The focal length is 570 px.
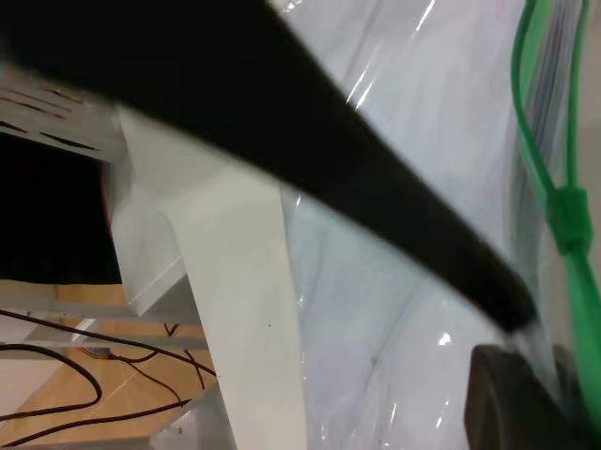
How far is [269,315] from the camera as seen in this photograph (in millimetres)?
335

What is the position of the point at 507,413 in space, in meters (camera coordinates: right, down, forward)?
(0.037, 0.032, 0.100)

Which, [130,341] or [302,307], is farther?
[130,341]

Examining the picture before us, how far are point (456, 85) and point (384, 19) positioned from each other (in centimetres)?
6.5

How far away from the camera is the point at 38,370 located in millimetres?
2056

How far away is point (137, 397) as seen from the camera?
5.008 feet

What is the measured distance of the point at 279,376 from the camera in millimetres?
321

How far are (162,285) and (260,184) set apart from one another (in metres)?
0.570

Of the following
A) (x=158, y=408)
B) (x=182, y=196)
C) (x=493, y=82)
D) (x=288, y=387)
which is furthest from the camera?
(x=158, y=408)

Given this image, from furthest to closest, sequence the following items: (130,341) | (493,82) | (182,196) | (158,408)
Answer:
(158,408) > (130,341) > (182,196) > (493,82)

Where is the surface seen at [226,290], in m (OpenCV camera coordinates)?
(-0.044, 0.038, 0.364)

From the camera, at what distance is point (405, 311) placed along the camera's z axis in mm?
269

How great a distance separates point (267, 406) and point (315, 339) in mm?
51

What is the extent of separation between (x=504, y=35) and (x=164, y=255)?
0.708m

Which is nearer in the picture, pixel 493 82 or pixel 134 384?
pixel 493 82

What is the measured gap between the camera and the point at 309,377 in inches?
12.06

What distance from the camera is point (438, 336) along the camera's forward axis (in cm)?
25.5

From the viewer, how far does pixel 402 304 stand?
27.1 cm

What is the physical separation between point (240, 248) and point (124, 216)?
684 millimetres

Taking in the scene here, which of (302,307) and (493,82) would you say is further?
(302,307)

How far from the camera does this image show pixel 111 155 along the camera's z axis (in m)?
1.036

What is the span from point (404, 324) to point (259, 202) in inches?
5.15

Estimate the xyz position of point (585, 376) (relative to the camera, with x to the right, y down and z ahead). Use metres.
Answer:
(0.055, 0.028, 0.110)
